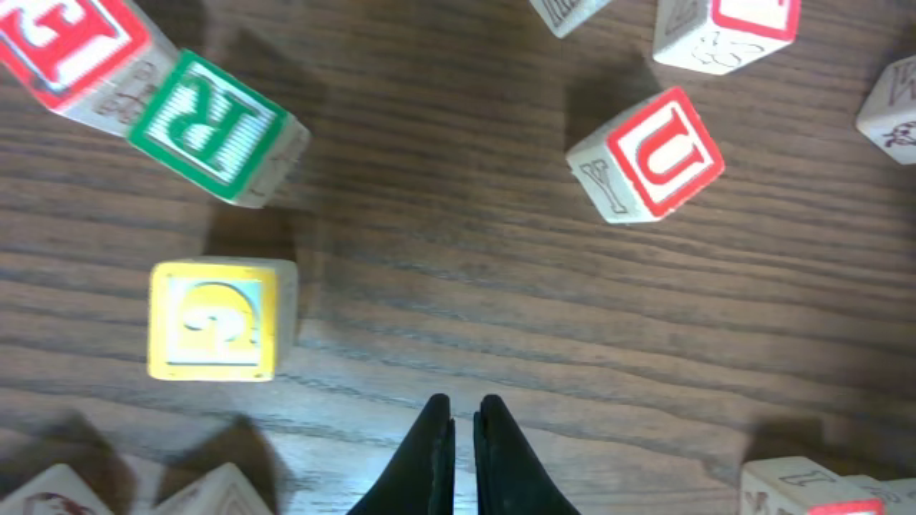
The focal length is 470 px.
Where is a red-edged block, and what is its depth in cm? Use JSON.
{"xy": [717, 35], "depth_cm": 14.2}
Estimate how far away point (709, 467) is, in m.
0.18
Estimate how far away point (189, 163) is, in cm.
11.5
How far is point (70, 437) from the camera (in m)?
0.14
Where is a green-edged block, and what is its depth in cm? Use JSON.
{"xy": [208, 129], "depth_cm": 11.5}
